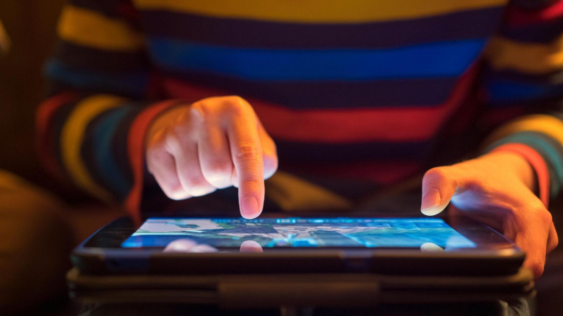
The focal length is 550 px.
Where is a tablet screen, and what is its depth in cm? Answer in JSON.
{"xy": [298, 234], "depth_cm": 32.4}
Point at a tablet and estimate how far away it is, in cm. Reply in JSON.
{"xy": [298, 245], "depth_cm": 29.2}
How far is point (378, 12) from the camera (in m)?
0.455
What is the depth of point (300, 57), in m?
0.474
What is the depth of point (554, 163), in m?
0.420
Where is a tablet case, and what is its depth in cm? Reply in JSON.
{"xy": [297, 288], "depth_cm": 26.5}
